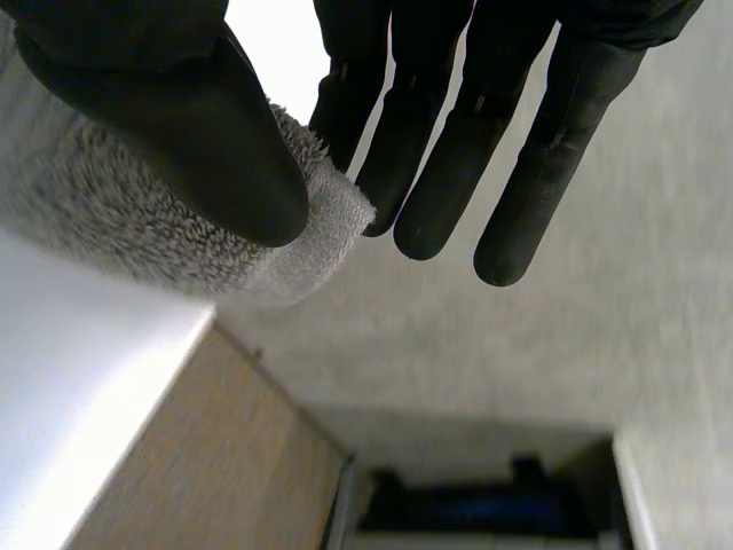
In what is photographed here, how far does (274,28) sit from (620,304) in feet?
2.470

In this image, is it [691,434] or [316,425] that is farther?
[316,425]

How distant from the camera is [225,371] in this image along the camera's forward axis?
3.379 feet

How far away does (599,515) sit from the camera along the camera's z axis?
116.4cm

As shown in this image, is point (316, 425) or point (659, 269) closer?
point (659, 269)

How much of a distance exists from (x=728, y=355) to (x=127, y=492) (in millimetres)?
1131

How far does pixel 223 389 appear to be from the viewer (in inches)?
40.15

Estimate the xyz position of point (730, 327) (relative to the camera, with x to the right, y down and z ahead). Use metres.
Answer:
(0.657, 0.100, 0.798)

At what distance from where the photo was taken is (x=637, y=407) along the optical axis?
3.239 feet

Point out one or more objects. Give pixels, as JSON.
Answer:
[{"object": "grey towel", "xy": [116, 230]}]

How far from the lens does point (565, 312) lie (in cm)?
86.1

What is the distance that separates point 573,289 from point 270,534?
89.7cm

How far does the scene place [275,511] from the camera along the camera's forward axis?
3.645 feet

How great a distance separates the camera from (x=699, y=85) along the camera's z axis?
0.575m

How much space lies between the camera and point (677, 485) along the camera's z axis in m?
1.139

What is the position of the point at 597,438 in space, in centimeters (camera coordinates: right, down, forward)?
(57.3, 40.8, 109.3)

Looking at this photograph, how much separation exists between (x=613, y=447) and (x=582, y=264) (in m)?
0.586

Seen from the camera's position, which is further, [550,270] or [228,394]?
[228,394]
